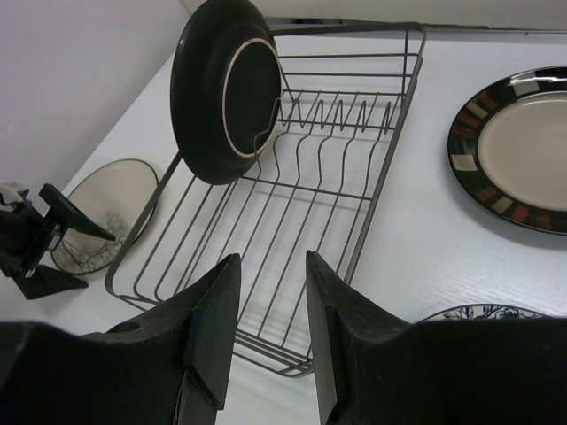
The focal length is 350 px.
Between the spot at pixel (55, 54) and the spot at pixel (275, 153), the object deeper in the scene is the spot at pixel (55, 54).
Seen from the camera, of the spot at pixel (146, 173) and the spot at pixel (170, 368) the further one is the spot at pixel (146, 173).
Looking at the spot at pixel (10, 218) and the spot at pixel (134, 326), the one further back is the spot at pixel (10, 218).
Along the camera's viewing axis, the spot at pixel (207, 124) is 14.2 in out.
